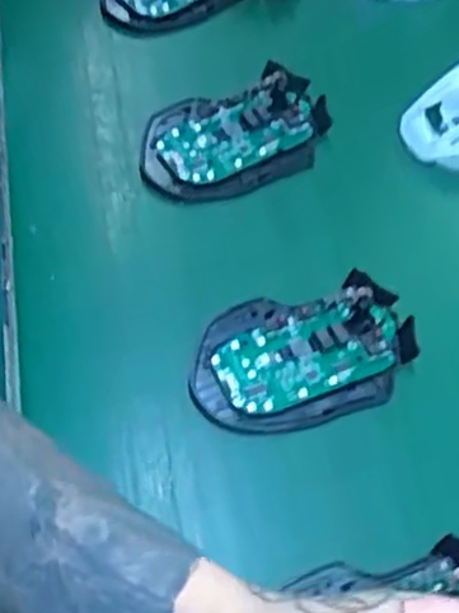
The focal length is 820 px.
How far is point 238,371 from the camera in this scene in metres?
0.412

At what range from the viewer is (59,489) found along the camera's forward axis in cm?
29.8

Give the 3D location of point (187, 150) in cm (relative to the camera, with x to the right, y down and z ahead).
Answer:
(-2.6, -8.9, 49.4)

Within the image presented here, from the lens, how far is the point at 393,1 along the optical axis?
1.988 feet

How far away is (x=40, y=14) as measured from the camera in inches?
25.53

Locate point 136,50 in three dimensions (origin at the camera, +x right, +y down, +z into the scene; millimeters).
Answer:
(-62, -163, 555)

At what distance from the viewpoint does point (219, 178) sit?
489mm

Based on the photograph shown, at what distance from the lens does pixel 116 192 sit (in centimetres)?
47.4

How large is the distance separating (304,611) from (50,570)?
0.309 ft

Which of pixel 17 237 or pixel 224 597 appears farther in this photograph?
pixel 17 237

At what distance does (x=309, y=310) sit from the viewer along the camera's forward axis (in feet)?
1.428

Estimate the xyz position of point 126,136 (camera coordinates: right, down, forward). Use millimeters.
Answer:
(-63, -100, 505)

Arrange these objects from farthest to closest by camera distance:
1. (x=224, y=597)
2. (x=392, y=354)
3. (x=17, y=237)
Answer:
1. (x=17, y=237)
2. (x=392, y=354)
3. (x=224, y=597)

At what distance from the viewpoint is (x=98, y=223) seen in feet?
1.544

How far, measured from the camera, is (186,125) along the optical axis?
0.503 metres

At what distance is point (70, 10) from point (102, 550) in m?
0.458

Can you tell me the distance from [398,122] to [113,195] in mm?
181

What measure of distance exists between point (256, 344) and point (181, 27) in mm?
246

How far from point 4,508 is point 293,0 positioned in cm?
41.9

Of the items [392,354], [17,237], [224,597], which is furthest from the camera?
[17,237]

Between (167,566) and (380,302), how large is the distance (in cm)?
21.2
